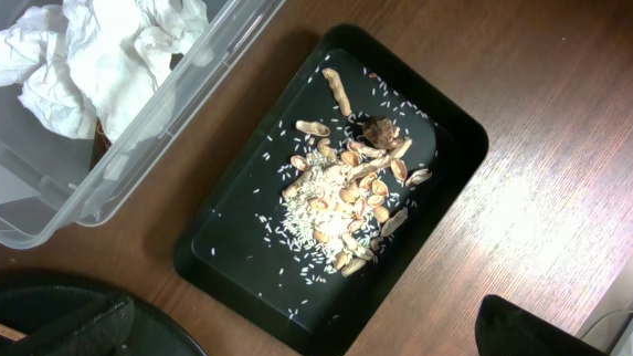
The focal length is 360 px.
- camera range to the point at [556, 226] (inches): 15.6
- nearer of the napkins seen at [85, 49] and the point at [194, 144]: napkins seen at [85, 49]
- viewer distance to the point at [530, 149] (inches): 15.3
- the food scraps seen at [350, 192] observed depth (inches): 14.1
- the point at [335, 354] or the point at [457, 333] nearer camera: point at [335, 354]
